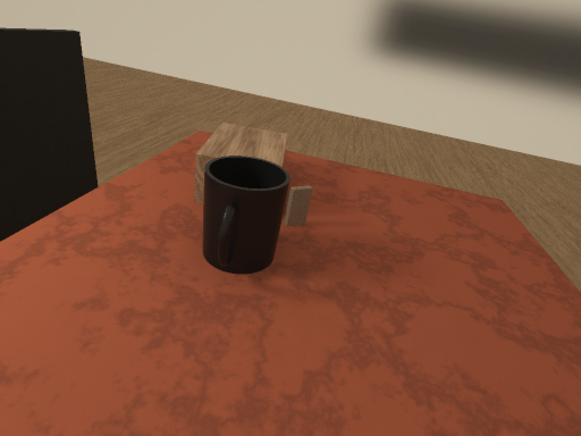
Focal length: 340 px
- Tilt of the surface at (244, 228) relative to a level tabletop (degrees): 89°
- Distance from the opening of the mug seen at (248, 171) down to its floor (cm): 11.1 cm
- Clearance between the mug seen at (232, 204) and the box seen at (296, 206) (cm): 5.3 cm
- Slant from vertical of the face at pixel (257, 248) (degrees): 2°
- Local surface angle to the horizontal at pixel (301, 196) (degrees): 90°
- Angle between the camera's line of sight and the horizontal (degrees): 29°
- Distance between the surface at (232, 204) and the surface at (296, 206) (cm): 17.6 cm
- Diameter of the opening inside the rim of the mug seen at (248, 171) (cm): 8.9 cm
